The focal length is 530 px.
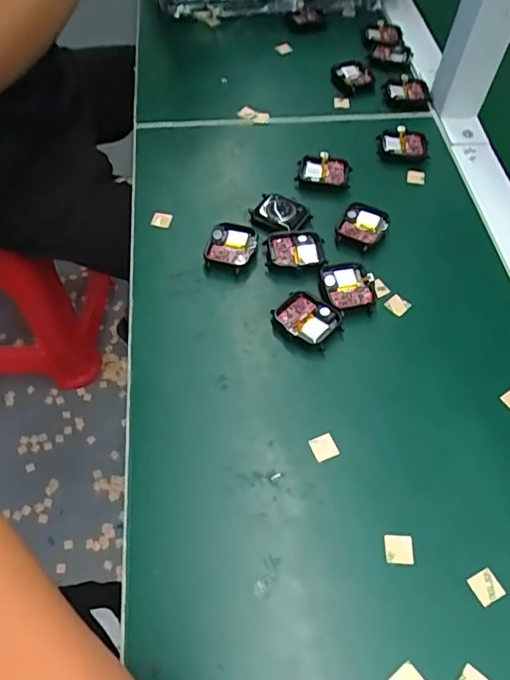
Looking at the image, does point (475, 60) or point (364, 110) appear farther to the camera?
point (364, 110)

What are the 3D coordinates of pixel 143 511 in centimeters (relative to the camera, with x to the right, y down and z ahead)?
(-6.8, 10.5, 32.6)

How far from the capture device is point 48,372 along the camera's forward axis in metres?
1.097

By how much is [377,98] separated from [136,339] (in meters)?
0.369

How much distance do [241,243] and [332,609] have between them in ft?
0.881

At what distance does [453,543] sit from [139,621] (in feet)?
0.604

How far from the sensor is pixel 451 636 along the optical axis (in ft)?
0.935

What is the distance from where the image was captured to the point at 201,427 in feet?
1.159

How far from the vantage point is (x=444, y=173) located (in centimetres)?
48.9

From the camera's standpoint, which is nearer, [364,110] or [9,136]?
[364,110]

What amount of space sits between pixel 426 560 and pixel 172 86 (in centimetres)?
62.4

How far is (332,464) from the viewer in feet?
1.101

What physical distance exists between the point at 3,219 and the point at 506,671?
87.1 cm

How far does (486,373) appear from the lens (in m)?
0.376

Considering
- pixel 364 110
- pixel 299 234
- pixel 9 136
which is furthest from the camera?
pixel 9 136

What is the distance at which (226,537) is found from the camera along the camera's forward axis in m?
0.315

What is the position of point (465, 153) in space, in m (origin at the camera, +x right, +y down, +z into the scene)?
(0.200, -0.177, 0.505)

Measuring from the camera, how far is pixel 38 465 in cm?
107.2

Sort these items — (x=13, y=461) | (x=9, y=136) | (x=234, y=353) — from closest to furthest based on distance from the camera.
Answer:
(x=234, y=353) < (x=9, y=136) < (x=13, y=461)

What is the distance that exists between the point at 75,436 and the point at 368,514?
0.902 metres

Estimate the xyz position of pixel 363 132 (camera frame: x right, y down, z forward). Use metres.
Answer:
(0.104, -0.198, 0.509)

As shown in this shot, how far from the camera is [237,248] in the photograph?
426 millimetres

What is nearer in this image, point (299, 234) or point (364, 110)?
point (299, 234)
